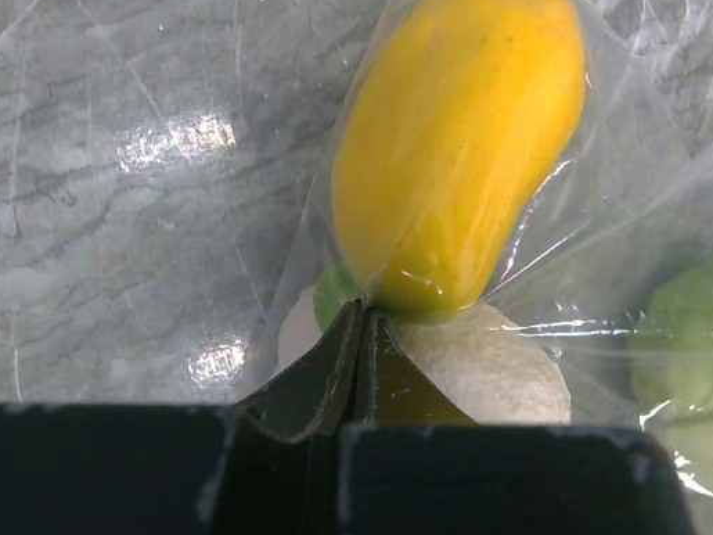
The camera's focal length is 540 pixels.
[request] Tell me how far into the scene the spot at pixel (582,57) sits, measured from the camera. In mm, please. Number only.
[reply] 151
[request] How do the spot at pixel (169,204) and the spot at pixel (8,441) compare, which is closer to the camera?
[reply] spot at pixel (8,441)
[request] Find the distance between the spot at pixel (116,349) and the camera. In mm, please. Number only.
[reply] 205
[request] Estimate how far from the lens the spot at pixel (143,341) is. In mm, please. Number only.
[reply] 206
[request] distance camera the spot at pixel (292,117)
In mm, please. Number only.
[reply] 195
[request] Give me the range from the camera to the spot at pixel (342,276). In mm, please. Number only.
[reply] 153
